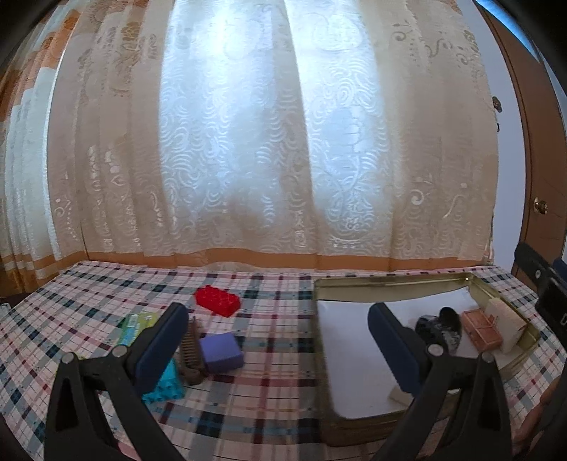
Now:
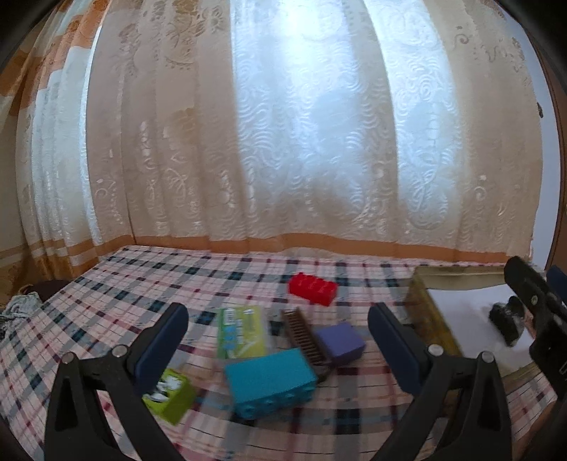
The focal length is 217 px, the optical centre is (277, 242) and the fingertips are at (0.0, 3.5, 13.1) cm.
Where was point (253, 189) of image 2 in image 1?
[174, 208]
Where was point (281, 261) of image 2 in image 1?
[201, 274]
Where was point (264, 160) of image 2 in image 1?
[182, 181]
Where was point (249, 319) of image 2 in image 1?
[146, 323]
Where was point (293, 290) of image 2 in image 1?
[199, 301]
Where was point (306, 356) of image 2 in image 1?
[182, 360]
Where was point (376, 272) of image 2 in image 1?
[291, 285]
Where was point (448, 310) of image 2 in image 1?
[348, 323]
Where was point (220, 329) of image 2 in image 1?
[122, 331]
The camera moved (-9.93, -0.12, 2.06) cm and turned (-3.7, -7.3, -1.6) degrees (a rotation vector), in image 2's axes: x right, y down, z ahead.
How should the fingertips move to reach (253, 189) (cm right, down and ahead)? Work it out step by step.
In image 1: (174, 208)
Lens distortion: too large to triangulate
Depth: about 36.3 cm
Right of the camera: about -4.0 cm
Down from the camera: about -9.2 cm
Offset = (right, down, depth) - fingertips = (-4.0, -9.2, 36.3) - (0.0, 3.5, 13.1) = (-4.0, -12.7, 23.2) cm
Between the fingers? no
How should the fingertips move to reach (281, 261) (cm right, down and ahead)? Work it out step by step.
In image 1: (201, 274)
Lens distortion: too large to triangulate
Depth: about 38.7 cm
Right of the camera = (x - centre x) * depth / focal length = (281 - 277) * 38.7 / 217 = 0.7 cm
Down from the camera = (y - centre y) * depth / focal length = (261 - 242) * 38.7 / 217 = 3.4 cm
Offset = (right, down, depth) - fingertips = (0.7, 3.4, 38.7) - (0.0, 3.5, 13.1) = (0.7, -0.1, 25.6) cm
Between the fingers? no
